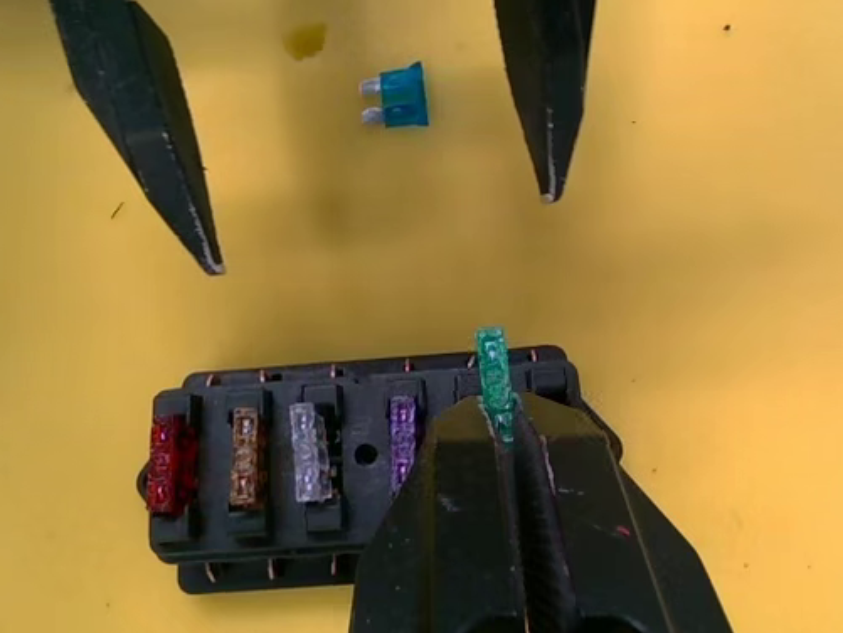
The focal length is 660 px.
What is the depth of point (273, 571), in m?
0.14
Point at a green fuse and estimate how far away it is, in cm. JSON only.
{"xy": [490, 369], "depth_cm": 10.3}
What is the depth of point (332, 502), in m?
0.13
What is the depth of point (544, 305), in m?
0.17
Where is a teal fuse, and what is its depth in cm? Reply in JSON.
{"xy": [397, 96], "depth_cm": 17.8}
